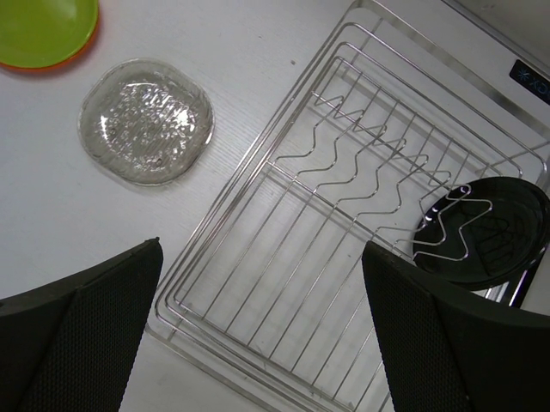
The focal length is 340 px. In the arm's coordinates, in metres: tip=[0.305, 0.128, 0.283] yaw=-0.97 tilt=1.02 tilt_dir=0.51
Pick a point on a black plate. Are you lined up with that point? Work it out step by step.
Black plate: pixel (507, 239)
Spot straight below the gripper: (239, 252)
Offset right in the image ≈ 0.269 m
Offset up in the image ≈ 0.013 m
Image right, in the arm's axes = (cos(yaw), sin(yaw)) = (cos(-0.97), sin(-0.97)) = (0.565, -0.825)
Image up, in the arm's axes = (-sin(yaw), cos(yaw)) = (0.825, 0.565)
Move = offset right × image right + offset up × image up = 0.269 × (0.565, -0.825) + 0.013 × (0.825, 0.565) = (0.163, -0.215) m
Target = tip + move = (0.305, 0.128) + (0.163, -0.215) = (0.468, -0.087) m
Length of the move = √(0.163² + (-0.215)²) = 0.270 m
Lined up (within 0.02 m)? 0.270 ≥ 0.02, so no
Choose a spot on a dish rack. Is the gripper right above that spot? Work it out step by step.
Dish rack: pixel (262, 304)
Spot straight below the gripper: (239, 252)
Offset right in the image ≈ 0.028 m
Offset up in the image ≈ -0.063 m
Image right, in the arm's axes = (cos(yaw), sin(yaw)) = (cos(-0.97), sin(-0.97)) = (0.565, -0.825)
Image up, in the arm's axes = (-sin(yaw), cos(yaw)) = (0.825, 0.565)
Move = offset right × image right + offset up × image up = 0.028 × (0.565, -0.825) + (-0.063) × (0.825, 0.565) = (-0.036, -0.059) m
Target = tip + move = (0.305, 0.128) + (-0.036, -0.059) = (0.269, 0.069) m
Length of the move = √((-0.036)² + (-0.059)²) = 0.069 m
Lined up (within 0.02 m)? 0.069 ≥ 0.02, so no
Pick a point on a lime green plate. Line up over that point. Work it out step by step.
Lime green plate: pixel (43, 32)
Spot straight below the gripper: (239, 252)
Offset right in the image ≈ -0.241 m
Offset up in the image ≈ 0.260 m
Image right, in the arm's axes = (cos(yaw), sin(yaw)) = (cos(-0.97), sin(-0.97)) = (0.565, -0.825)
Image up, in the arm's axes = (-sin(yaw), cos(yaw)) = (0.825, 0.565)
Move = offset right × image right + offset up × image up = -0.241 × (0.565, -0.825) + 0.260 × (0.825, 0.565) = (0.078, 0.346) m
Target = tip + move = (0.305, 0.128) + (0.078, 0.346) = (0.383, 0.474) m
Length of the move = √(0.078² + 0.346²) = 0.355 m
Already lined up (within 0.02 m)? 0.355 ≥ 0.02, so no
